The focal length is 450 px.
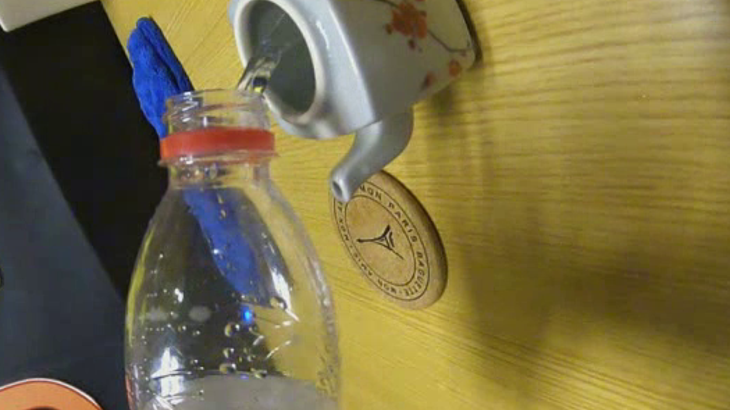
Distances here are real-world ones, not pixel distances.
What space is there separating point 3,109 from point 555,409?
2.189 ft

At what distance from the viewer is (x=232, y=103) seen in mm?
98

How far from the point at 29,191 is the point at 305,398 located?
0.568 metres

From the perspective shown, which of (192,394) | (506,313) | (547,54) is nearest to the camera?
(192,394)

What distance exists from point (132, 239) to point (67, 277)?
0.115 meters

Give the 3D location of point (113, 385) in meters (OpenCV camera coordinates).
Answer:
(-0.372, 0.317, 0.538)

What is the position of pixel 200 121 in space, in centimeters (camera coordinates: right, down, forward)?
(-3.7, -2.3, 9.5)

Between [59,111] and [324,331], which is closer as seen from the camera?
[324,331]

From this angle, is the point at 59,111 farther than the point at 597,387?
Yes

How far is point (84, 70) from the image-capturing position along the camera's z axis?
0.494m

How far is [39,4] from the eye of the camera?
0.369 metres

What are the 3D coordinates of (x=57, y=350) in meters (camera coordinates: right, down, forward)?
(-0.439, 0.243, 0.493)

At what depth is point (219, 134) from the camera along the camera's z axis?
96mm

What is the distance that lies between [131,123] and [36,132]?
0.136 metres

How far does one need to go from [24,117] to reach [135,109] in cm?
16.1

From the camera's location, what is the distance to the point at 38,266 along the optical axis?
47.4 cm

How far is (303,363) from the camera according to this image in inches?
3.84

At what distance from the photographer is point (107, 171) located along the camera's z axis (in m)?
0.522

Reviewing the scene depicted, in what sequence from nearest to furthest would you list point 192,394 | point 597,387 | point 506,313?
point 192,394, point 597,387, point 506,313

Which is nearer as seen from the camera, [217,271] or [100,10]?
[217,271]

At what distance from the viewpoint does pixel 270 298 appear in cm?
9.5

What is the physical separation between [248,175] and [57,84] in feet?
1.839

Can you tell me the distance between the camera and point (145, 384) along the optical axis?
0.088 m
